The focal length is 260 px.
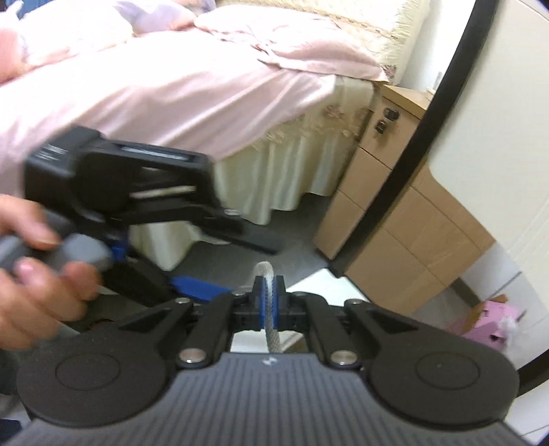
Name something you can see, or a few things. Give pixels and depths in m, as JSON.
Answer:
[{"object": "bed", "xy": [192, 79], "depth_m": 0.350}]

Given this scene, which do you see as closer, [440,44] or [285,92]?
[285,92]

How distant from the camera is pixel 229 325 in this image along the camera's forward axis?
7.7 centimetres

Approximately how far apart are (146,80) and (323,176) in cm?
60.8

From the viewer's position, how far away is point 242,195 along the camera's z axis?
61.3cm

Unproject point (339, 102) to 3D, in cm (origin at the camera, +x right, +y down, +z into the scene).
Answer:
(18.9, -32.0, 61.5)

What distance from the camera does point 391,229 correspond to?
23.72 inches

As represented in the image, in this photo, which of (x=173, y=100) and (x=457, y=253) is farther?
(x=457, y=253)

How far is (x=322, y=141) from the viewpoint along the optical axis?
69.3cm

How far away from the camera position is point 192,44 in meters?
0.469

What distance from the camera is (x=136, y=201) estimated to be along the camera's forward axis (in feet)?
0.432

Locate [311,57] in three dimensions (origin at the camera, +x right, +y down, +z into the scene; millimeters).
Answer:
(97, -380, 502)

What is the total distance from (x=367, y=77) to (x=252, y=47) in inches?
14.48

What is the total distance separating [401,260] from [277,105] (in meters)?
0.491

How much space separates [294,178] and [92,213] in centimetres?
60.1

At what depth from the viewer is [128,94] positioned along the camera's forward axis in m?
0.292

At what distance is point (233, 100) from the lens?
400mm

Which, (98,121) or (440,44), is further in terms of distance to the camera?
(440,44)
